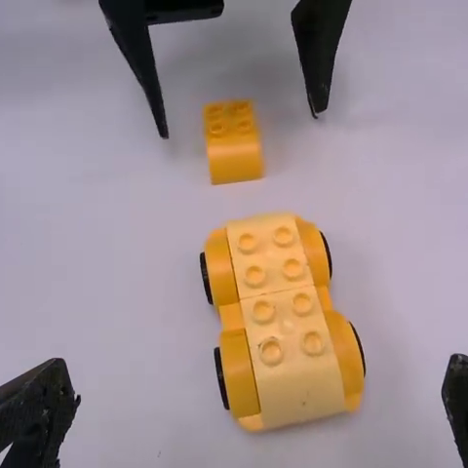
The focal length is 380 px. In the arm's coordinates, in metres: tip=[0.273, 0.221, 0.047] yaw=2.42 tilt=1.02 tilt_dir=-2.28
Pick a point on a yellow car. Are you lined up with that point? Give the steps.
Yellow car: pixel (290, 361)
Spot straight below the gripper: (261, 412)
Error right in the picture ≈ 0.011 m
Error up in the picture ≈ 0.016 m
Picture right, in the arm's axes = (cos(yaw), sin(yaw)) = (cos(2.42), sin(2.42)) = (-0.751, 0.661)
Picture up, in the arm's axes = (-sin(yaw), cos(yaw)) = (-0.661, -0.751)
Move = error right × picture right + error up × picture up = 0.011 × (-0.751, 0.661) + 0.016 × (-0.661, -0.751) = (-0.019, -0.005) m
Target = tip + move = (0.273, 0.221) + (-0.019, -0.005) = (0.254, 0.216) m
Length of the move = √((-0.019)² + (-0.005)²) = 0.01965 m
Lined up (within 0.02 m)? 0.01965 < 0.02, so yes
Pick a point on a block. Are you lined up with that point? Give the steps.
Block: pixel (231, 129)
Spot straight below the gripper: (261, 412)
Error right in the picture ≈ -0.018 m
Error up in the picture ≈ 0.156 m
Picture right, in the arm's axes = (cos(yaw), sin(yaw)) = (cos(2.42), sin(2.42)) = (-0.751, 0.661)
Picture up, in the arm's axes = (-sin(yaw), cos(yaw)) = (-0.661, -0.751)
Move = error right × picture right + error up × picture up = -0.018 × (-0.751, 0.661) + 0.156 × (-0.661, -0.751) = (-0.090, -0.129) m
Target = tip + move = (0.273, 0.221) + (-0.090, -0.129) = (0.183, 0.092) m
Length of the move = √((-0.090)² + (-0.129)²) = 0.157 m
Lined up (within 0.02 m)? 0.157 ≥ 0.02, so no
